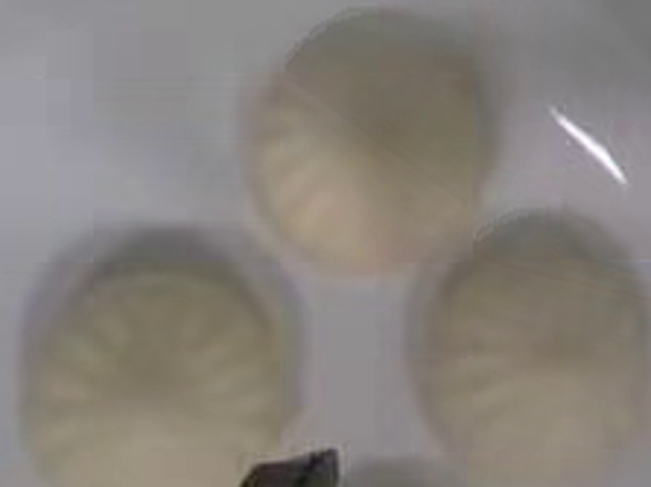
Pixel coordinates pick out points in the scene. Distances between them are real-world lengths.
Query: Length of the straight line joining point (544, 468) and point (80, 319)? Round it.
Result: around 16 cm
Query: Based on this photo, what's the distance between point (121, 304) and point (357, 132)? Round it.
Result: around 10 cm
Query: Estimate how far from the lens point (544, 468) is. Round it.
Result: around 33 cm
Query: Is it more than 14 cm from the camera to point (68, 348)?
Result: yep
